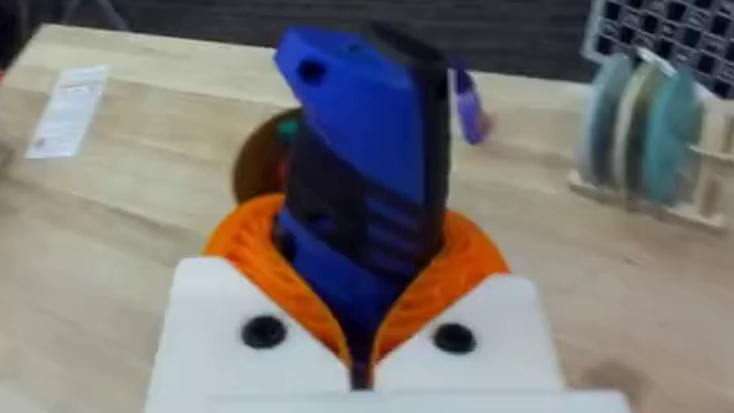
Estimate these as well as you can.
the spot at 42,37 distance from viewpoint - 977 mm
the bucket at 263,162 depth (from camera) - 623 mm
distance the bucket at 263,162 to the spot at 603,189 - 328 mm
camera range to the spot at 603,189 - 559 mm
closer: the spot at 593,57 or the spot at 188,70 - the spot at 188,70
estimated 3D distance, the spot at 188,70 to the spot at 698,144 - 626 mm
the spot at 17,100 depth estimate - 911 mm
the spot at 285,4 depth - 2220 mm
